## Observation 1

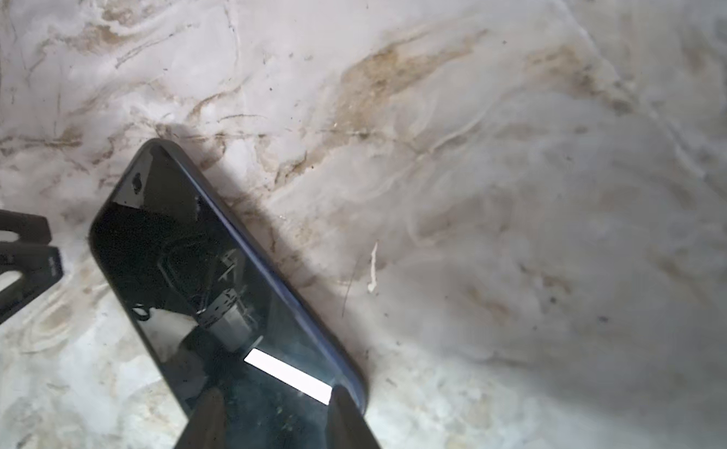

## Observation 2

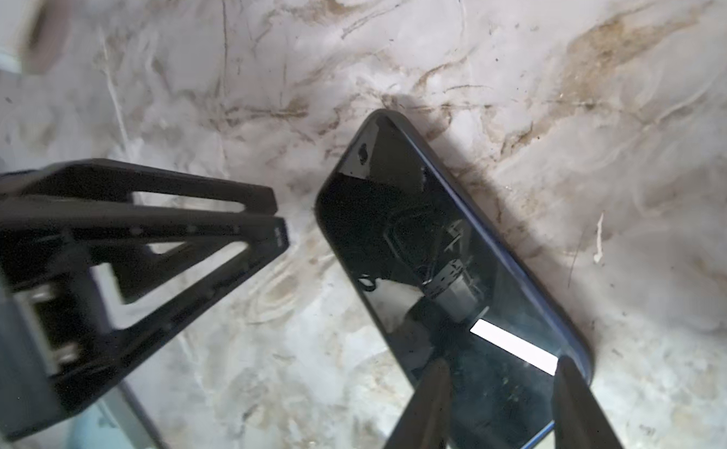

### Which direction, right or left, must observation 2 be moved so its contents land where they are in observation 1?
Left.

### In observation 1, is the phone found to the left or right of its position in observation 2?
Left.

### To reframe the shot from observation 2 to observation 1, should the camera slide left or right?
Right.

